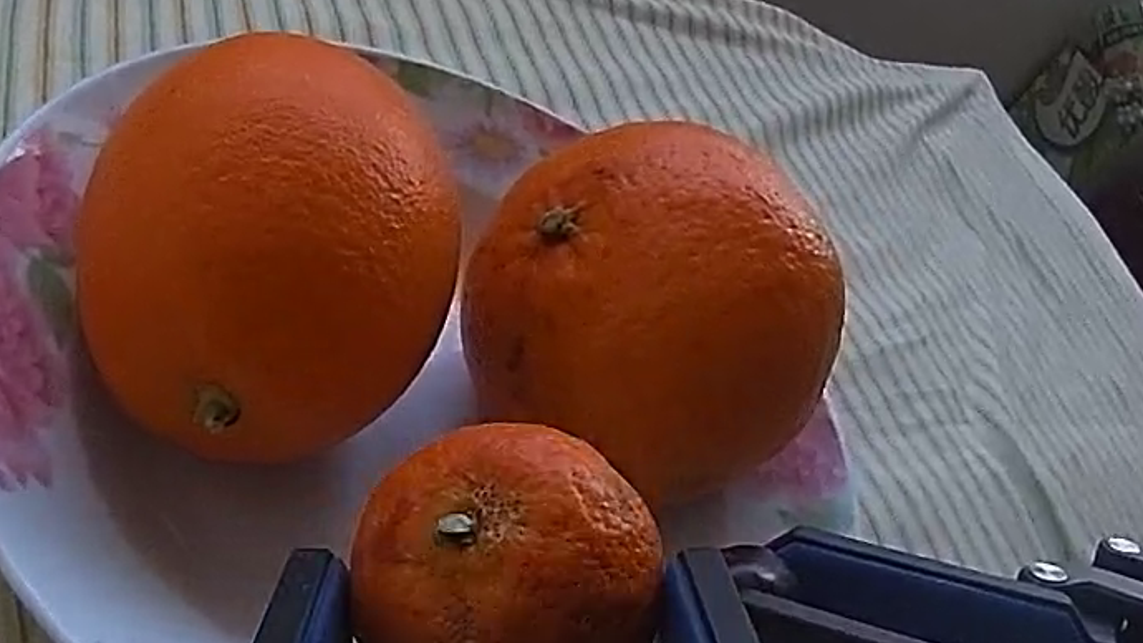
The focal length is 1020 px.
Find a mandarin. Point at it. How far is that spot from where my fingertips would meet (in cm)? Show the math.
Where the fingertips would meet: pixel (504, 576), depth ≈ 13.1 cm
Mandarin: pixel (506, 579), depth ≈ 10.8 cm
Ahead = object depth − fingertip depth = 10.8 − 13.1 = -2.3 cm
Right of the fingertips ≈ 0.0 cm
Down from the fingertips ≈ -0.6 cm
Total distance = √(ahead² + right² + down²) = √((-2.3)² + 0.0² + (-0.6)²) = 2.4 cm
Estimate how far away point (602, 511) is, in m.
0.12
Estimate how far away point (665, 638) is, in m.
0.11
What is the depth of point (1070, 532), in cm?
27.4
